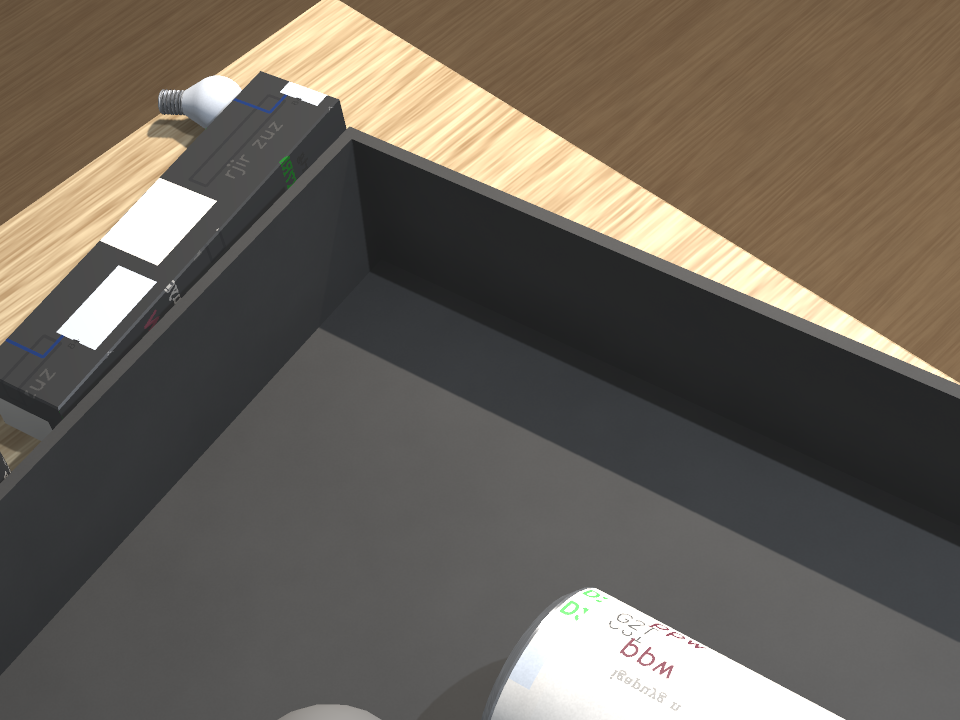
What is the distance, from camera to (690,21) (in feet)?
5.909

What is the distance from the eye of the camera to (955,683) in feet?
2.028

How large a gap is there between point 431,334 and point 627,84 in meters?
1.055

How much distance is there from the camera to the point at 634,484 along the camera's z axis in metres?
0.686

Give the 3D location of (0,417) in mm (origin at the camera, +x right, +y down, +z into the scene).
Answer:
(-199, 24, 749)

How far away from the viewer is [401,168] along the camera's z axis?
2.338 ft

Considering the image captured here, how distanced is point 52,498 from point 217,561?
0.071 meters

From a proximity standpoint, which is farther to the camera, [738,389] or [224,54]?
[224,54]

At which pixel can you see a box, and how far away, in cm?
(162, 248), 74.7 cm

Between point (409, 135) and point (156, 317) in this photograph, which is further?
point (409, 135)

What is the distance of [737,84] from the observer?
173.6cm

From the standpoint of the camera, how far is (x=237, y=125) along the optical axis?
2.587ft

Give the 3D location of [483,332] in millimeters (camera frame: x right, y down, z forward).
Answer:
(1, -11, 742)

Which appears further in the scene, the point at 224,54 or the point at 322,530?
the point at 224,54

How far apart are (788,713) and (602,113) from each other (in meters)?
1.239

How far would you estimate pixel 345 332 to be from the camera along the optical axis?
751 millimetres

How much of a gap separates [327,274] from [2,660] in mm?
201

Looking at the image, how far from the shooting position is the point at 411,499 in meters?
0.694
